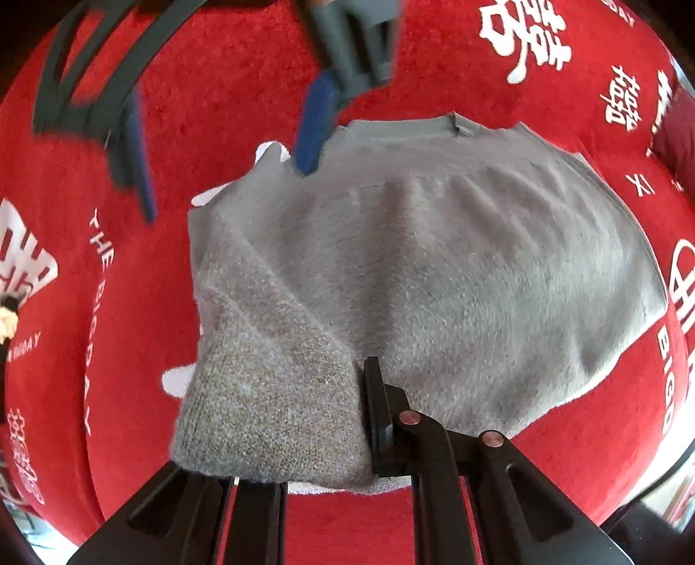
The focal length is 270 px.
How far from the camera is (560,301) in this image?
142mm

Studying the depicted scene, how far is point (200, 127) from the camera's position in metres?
0.198

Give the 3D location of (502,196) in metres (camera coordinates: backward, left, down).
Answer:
(-0.179, -0.123, -0.079)

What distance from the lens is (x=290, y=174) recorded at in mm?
215

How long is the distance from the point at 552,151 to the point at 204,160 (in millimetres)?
402

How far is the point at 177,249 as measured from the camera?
0.220m

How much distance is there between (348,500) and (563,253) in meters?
0.221

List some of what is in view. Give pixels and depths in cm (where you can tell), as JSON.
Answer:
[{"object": "red blanket", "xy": [435, 57]}, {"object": "folded grey knit garment", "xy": [435, 278], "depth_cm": 14.7}]

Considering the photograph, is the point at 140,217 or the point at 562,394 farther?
the point at 140,217

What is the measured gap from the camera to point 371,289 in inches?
5.89

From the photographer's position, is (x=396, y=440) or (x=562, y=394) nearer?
(x=396, y=440)

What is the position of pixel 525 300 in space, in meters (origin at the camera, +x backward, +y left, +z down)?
(-0.142, -0.110, 0.003)

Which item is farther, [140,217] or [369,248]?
[140,217]

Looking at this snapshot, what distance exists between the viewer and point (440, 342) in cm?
13.6

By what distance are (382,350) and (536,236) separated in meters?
0.140

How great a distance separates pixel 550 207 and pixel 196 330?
301mm

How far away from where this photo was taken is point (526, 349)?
134mm

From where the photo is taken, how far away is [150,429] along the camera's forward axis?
14.8 centimetres
